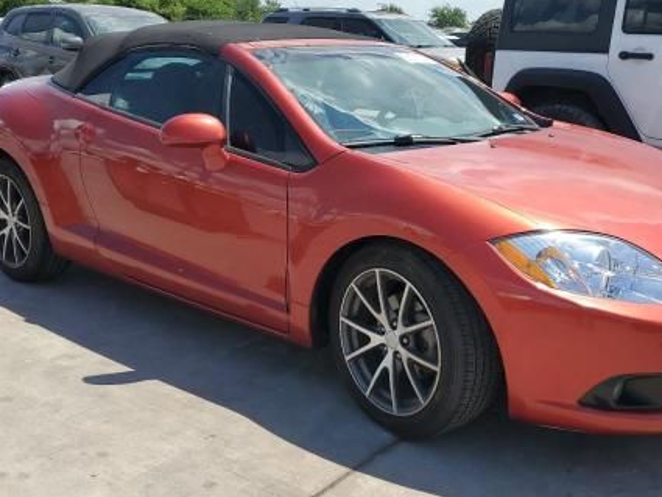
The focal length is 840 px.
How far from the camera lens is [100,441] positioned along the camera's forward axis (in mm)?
3000

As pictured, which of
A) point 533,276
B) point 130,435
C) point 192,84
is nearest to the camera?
point 533,276

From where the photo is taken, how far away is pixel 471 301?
270 cm

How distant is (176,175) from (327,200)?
0.85 m

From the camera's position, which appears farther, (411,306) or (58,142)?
(58,142)

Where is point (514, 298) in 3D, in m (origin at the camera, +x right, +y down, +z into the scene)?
(0.57, 0.15, 2.57)

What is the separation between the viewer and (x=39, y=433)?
306cm

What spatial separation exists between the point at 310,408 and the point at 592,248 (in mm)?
1261

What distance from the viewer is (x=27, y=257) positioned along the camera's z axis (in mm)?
4569

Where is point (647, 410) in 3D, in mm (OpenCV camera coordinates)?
(998, 512, 2594)

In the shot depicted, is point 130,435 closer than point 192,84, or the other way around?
point 130,435

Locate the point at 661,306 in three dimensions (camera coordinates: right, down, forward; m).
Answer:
(1.01, 0.18, 2.52)

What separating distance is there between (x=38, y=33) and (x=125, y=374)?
8.97 metres

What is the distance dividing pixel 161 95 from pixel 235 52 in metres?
0.48

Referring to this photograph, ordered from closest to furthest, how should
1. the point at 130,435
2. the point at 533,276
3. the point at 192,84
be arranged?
the point at 533,276 → the point at 130,435 → the point at 192,84

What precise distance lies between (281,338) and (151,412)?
0.63 m

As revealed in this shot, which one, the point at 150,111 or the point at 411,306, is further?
the point at 150,111

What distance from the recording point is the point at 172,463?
2856mm

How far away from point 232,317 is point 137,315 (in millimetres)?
882

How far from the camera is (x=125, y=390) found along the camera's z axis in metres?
3.41

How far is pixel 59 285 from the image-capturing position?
4.67 metres

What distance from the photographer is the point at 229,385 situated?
3.45 metres

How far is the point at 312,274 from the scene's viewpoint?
3.15 metres
